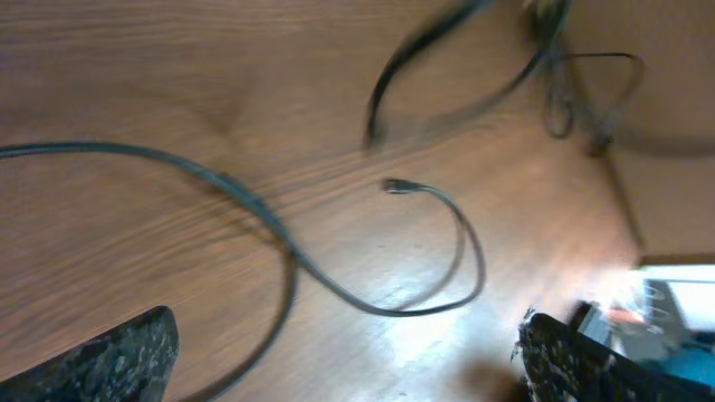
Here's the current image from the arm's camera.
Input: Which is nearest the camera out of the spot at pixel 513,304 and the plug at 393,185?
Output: plug at 393,185
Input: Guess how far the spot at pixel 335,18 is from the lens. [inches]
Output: 16
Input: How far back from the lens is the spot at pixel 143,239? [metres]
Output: 0.25
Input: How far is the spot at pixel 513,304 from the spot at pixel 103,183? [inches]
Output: 18
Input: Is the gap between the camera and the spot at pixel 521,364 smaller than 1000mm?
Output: Yes
